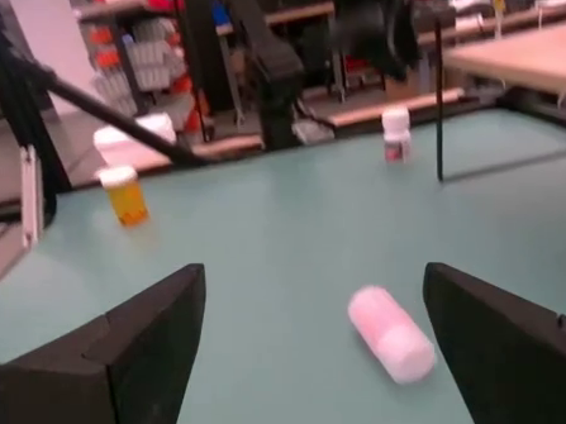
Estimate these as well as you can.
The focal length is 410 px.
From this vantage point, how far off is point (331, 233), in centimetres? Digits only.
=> 42.3
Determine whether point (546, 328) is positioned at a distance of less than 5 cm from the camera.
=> No
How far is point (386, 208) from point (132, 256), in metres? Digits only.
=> 0.288
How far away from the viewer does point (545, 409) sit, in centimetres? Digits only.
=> 6.6
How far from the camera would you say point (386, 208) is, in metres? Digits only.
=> 0.450
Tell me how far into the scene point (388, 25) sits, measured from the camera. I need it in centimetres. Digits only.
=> 42.0
